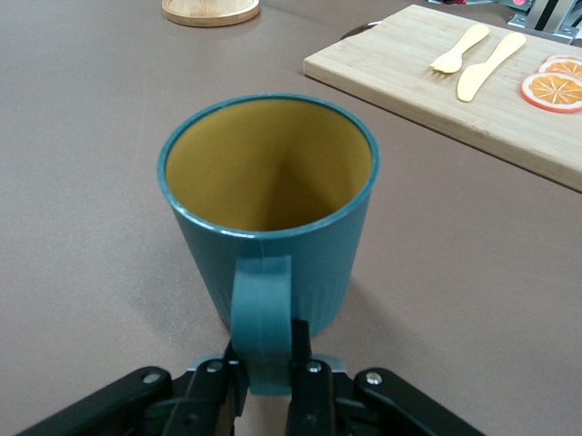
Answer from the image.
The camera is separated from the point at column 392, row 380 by 11 centimetres.
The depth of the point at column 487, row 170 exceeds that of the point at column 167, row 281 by 7 centimetres.
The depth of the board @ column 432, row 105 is 31 centimetres.
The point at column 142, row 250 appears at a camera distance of 22 centimetres.
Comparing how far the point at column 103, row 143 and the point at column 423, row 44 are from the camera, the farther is the point at column 423, row 44.
